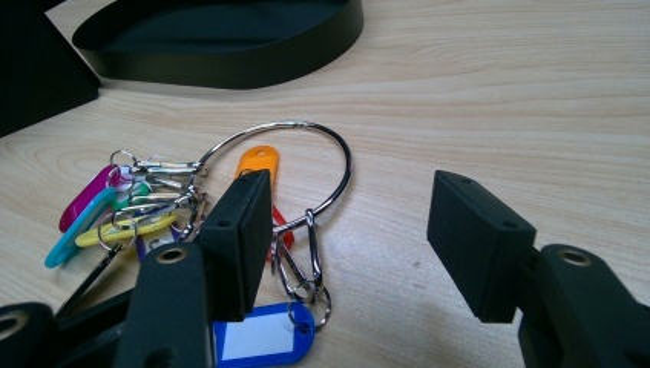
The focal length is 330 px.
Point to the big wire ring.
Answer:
(307, 164)

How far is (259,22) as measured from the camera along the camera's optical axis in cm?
31.6

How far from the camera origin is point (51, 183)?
0.221 metres

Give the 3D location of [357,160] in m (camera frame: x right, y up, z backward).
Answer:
(0.018, 0.012, -0.175)

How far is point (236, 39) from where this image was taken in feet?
0.989

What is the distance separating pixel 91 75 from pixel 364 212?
0.937ft

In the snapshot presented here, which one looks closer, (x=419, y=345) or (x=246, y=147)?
(x=419, y=345)

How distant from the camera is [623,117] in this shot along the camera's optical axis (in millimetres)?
157

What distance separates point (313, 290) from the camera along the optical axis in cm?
12.9

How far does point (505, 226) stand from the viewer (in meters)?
0.070

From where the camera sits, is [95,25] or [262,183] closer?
[262,183]

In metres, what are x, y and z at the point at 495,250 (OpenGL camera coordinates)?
(0.036, -0.014, -0.070)

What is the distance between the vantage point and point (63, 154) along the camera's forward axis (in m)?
0.241

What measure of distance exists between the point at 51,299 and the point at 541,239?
220 millimetres

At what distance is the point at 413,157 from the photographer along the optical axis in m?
0.168

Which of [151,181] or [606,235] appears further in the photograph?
[151,181]

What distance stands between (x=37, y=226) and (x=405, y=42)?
0.265 metres

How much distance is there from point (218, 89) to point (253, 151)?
0.088 metres
